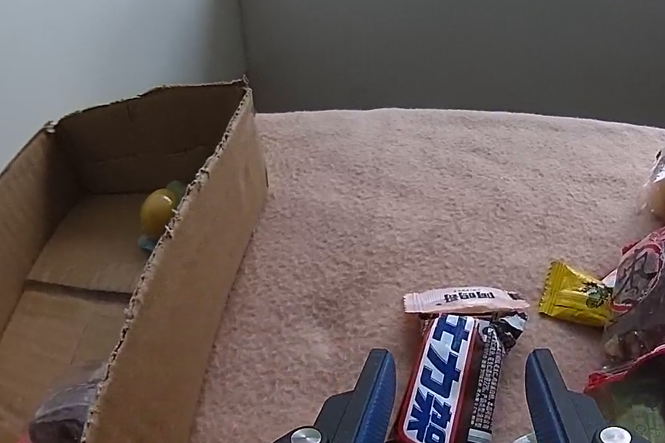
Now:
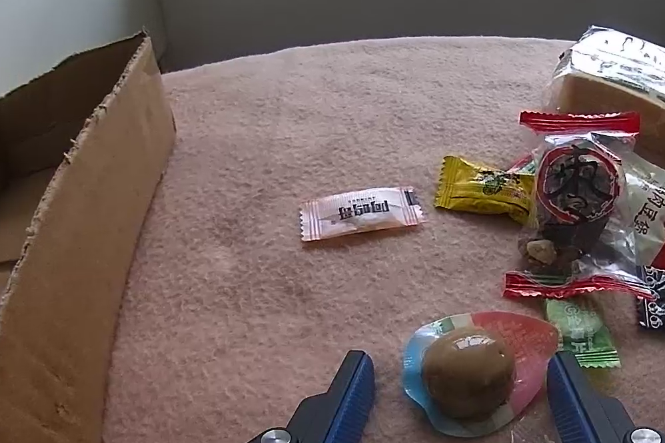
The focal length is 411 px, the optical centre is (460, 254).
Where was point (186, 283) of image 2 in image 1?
[281, 361]
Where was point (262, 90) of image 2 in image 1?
[360, 155]
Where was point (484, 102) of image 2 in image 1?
[583, 199]
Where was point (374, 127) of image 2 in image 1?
[476, 216]
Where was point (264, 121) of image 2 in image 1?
[363, 192]
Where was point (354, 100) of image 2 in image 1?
[455, 182]
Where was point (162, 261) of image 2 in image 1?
[254, 332]
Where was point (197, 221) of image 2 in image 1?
[293, 295]
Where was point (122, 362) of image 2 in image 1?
[208, 431]
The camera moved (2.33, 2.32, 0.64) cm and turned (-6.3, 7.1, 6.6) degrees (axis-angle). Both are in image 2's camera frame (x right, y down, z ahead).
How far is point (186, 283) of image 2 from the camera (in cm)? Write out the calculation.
In image 1: (281, 361)
Lens distortion: too large to triangulate
Estimated depth ≈ 13.2 cm
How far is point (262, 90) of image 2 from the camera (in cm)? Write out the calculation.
In image 1: (360, 155)
Lens distortion: too large to triangulate
Estimated depth ≈ 21.2 cm
